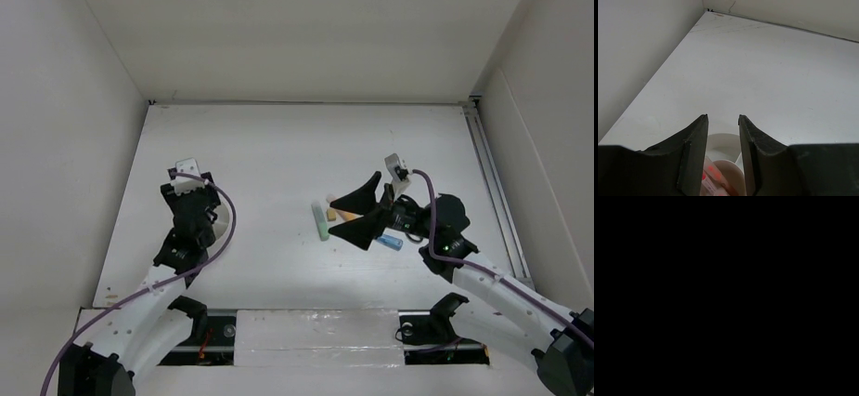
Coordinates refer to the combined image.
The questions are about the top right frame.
### To center the gripper on the pink-red pens seen at [715, 174], go left or right?
left

